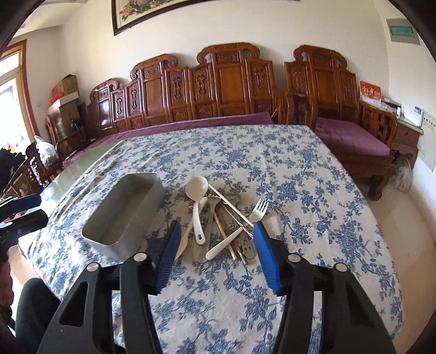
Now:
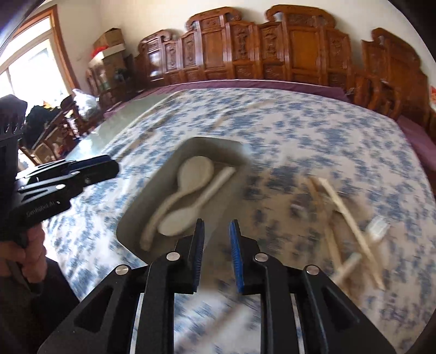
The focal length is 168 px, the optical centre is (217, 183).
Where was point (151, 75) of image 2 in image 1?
[102, 123]
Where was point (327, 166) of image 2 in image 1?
[222, 177]
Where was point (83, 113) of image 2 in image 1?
[44, 161]
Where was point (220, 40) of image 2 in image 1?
[159, 87]
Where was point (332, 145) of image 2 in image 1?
[230, 162]
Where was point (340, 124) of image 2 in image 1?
[244, 144]
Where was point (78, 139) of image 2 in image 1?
[41, 186]
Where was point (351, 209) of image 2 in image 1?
[240, 201]
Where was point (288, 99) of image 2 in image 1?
[204, 135]
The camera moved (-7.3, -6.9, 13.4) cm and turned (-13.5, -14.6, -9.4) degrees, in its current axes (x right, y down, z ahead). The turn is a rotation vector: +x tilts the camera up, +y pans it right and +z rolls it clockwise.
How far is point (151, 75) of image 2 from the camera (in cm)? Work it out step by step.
In image 1: (102, 123)
Lens distortion: too large to triangulate
Depth ≈ 145.9 cm
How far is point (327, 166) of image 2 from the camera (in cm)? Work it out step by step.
In image 1: (222, 177)
Lens distortion: too large to triangulate
Depth ≈ 25.6 cm
